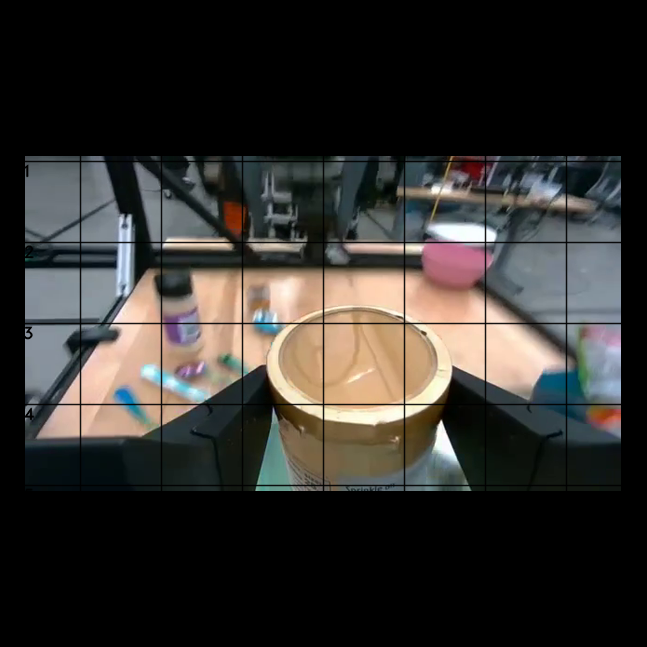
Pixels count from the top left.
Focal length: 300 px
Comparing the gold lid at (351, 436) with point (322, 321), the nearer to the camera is the gold lid at (351, 436).
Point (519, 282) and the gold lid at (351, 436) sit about 335.2cm from each other.
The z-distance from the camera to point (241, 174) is 23.8cm.
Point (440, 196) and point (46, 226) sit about 333.3cm from each other.
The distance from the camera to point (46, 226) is 265.6cm.
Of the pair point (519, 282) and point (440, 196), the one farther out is point (519, 282).
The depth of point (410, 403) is 8.0cm.
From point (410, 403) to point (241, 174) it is 22.9cm.
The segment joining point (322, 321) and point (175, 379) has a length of 31.7cm.
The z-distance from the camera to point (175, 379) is 36.8cm.
